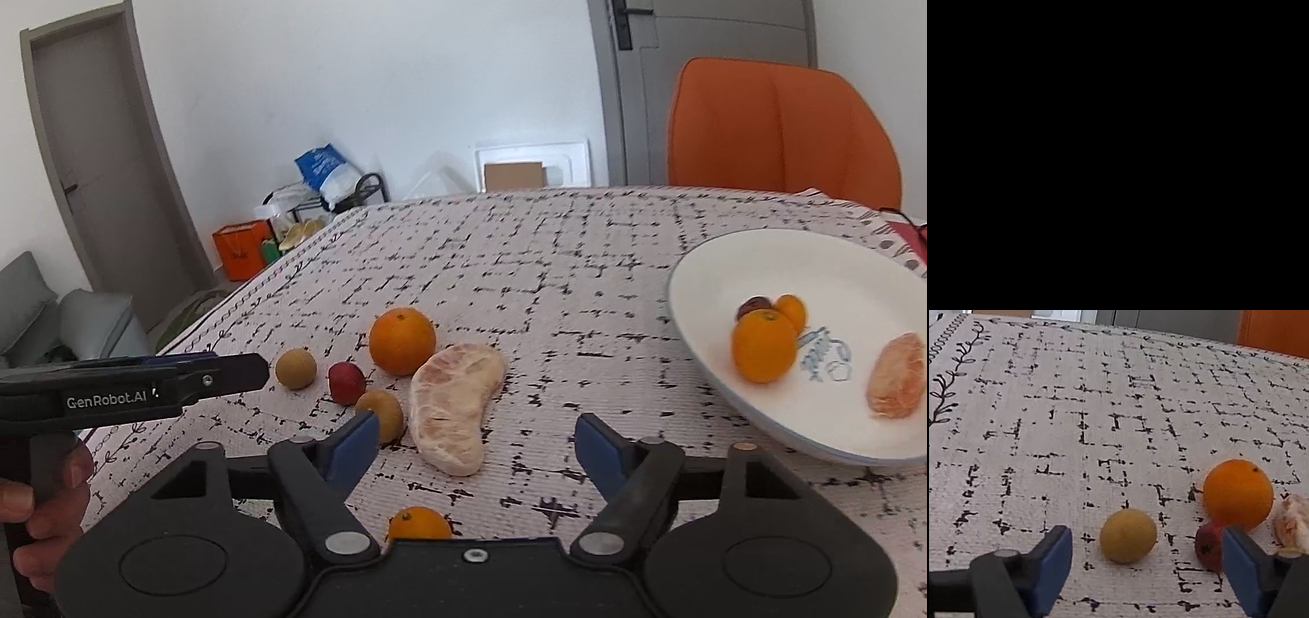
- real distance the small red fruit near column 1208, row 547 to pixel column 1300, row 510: 6.7 cm
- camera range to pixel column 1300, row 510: 23.3 cm
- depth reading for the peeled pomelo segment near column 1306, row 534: 21.5 cm
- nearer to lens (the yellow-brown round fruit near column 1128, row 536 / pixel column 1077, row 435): The yellow-brown round fruit near column 1128, row 536
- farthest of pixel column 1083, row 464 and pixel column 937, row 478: Pixel column 1083, row 464
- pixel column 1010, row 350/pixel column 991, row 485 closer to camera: Pixel column 991, row 485
